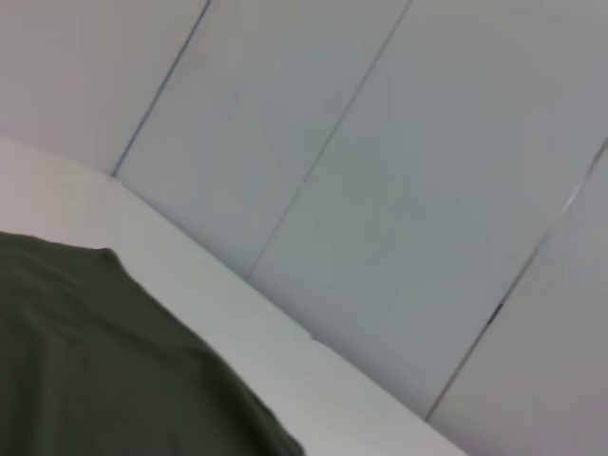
please estimate depth for pixel (249, 423)
Answer in inches. 19.1
In terms of distance from the camera, does pixel (390, 239) exceed pixel (248, 330)? Answer yes or no. yes
Quick one: pixel (294, 110) or pixel (579, 263), which is farther out from the camera? pixel (294, 110)
